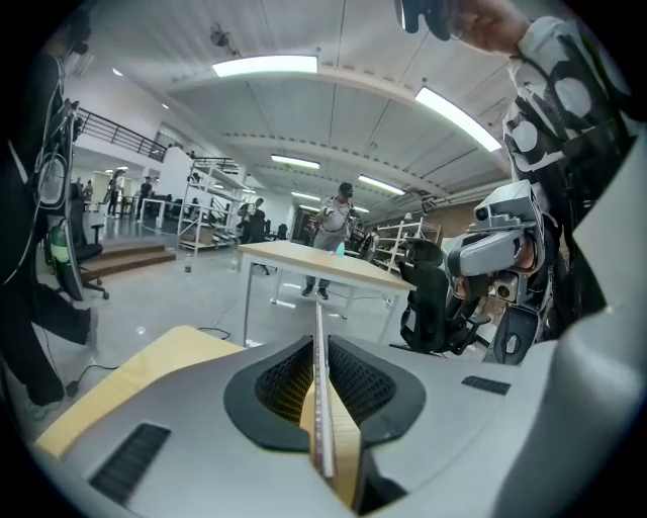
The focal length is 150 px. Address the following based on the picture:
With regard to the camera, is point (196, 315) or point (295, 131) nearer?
point (196, 315)

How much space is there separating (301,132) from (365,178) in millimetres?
1723

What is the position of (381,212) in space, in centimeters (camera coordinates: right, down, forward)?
(205.0, -177.4, 497.9)

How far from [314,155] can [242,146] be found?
6.240ft

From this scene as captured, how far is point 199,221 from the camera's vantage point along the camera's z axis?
2480 millimetres

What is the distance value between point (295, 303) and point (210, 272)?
1363 millimetres

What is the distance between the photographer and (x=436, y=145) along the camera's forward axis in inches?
69.39

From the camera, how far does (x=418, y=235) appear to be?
333.2 centimetres

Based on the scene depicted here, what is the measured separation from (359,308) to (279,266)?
1.87 metres

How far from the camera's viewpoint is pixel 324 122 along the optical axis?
2.06 metres

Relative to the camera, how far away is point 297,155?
10.718 ft

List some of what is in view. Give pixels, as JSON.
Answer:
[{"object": "card stand", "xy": [319, 390]}]

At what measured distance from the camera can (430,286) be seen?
831 mm

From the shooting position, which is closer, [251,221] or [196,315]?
[196,315]

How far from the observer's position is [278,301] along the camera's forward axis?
6.067 feet

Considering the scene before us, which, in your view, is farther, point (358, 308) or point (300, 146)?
point (300, 146)

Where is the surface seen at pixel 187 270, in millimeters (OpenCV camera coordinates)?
(-1707, 83, 1577)

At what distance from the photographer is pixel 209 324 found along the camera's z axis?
104.3cm
